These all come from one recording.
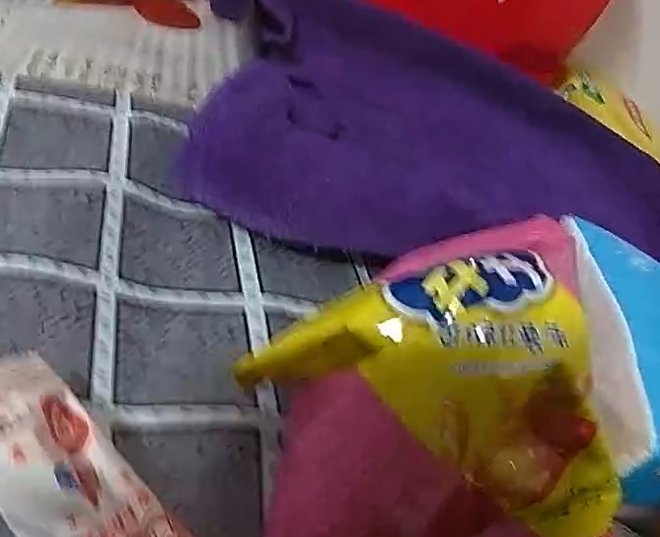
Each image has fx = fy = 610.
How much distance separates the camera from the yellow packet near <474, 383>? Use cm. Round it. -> I'd say 11 centimeters.
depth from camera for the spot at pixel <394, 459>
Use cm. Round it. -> Somewhere near 11 centimeters.
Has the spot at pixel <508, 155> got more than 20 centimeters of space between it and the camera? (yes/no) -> yes
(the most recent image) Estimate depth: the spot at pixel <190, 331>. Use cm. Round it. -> The spot at pixel <190, 331> sits about 16 centimeters away.
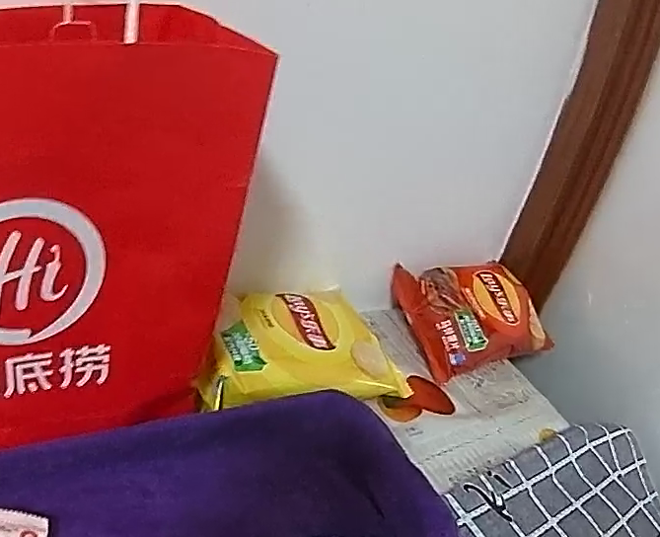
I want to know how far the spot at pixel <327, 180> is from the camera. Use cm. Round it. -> Depth: 50 centimeters.
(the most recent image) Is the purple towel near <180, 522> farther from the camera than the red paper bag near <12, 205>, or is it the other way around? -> The purple towel, by depth.
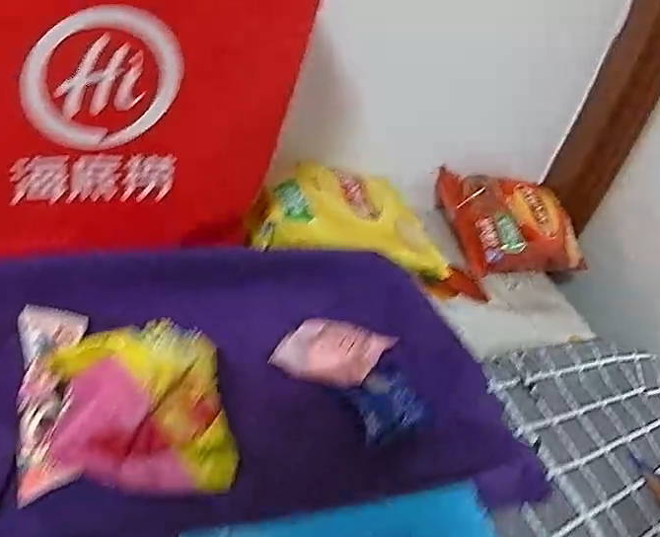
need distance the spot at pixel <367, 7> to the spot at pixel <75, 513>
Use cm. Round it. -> Around 43 centimeters, point to point.
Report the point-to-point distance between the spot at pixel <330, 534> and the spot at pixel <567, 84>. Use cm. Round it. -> Just about 60 centimeters.
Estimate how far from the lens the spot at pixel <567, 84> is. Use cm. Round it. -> I'd estimate 65 centimeters.
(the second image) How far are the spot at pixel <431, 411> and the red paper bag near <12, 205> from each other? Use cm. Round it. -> Around 39 centimeters, point to point.
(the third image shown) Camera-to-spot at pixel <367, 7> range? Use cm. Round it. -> Close to 48 centimeters.
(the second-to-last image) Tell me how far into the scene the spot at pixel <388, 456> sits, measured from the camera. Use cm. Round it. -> Depth: 41 centimeters.
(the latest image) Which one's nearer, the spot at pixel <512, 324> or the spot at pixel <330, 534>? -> The spot at pixel <330, 534> sits closer.
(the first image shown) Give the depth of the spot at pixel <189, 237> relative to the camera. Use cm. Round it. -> It's 18 centimeters away.
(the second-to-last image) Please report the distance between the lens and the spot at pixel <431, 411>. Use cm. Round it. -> Somewhere near 52 centimeters.
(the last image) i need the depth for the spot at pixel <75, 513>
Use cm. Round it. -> 25 centimeters.
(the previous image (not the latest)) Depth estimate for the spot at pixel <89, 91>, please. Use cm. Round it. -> About 23 centimeters from the camera.
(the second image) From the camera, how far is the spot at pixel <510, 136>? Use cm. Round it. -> That's 61 centimeters.
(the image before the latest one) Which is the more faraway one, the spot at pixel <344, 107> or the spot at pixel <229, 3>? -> That would be the spot at pixel <344, 107>.
